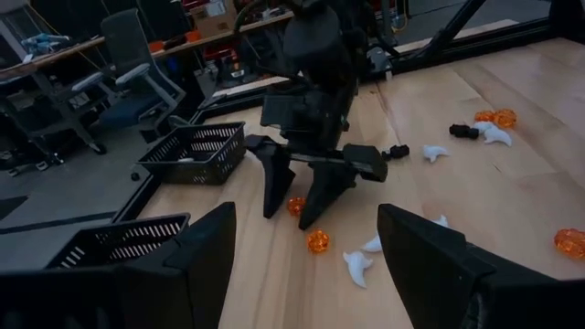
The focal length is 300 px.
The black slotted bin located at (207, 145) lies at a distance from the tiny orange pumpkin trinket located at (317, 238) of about 308 millimeters.
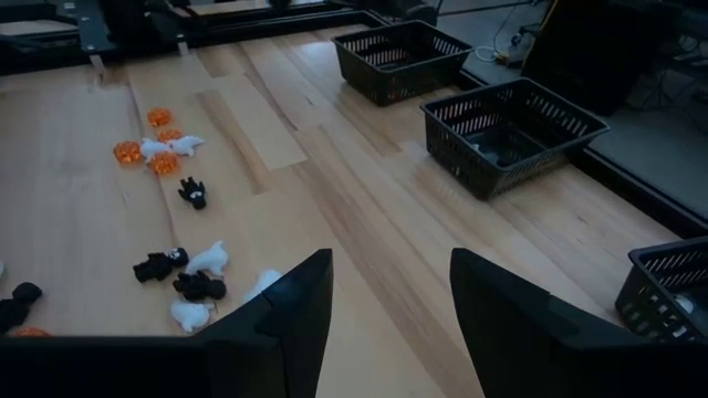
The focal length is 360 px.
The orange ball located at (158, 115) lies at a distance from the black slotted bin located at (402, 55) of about 341 millimeters.
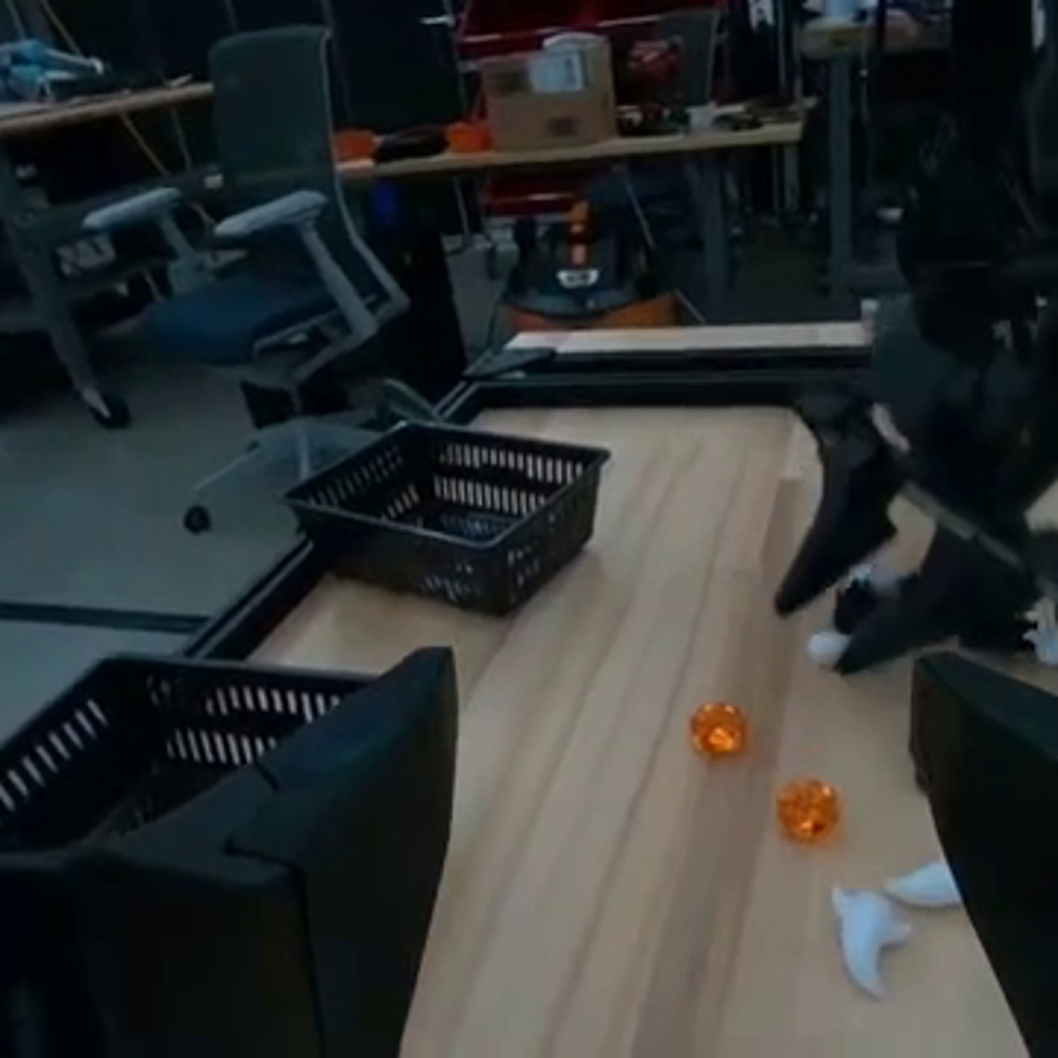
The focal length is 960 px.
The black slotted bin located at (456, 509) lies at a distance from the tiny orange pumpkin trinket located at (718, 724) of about 269 millimeters.
